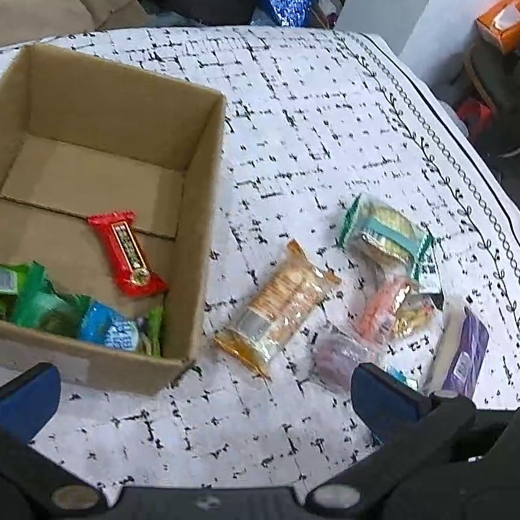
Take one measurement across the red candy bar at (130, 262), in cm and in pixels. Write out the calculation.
Real size ≈ 6.9 cm
Endpoints: (108, 213), (146, 297)
Size in pixels = sqrt((146 - 108)^2 + (297 - 213)^2) = 92 px
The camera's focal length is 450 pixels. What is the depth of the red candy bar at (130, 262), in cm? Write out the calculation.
Distance from the camera = focal length * real size / size in pixels = 450 * 6.9 / 92 = 33.8 cm
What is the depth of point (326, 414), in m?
0.30
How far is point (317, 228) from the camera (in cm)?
37.1
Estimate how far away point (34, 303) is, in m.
0.25
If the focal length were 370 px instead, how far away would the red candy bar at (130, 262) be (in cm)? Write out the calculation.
Distance from the camera = focal length * real size / size in pixels = 370 * 6.9 / 92 = 27.8 cm
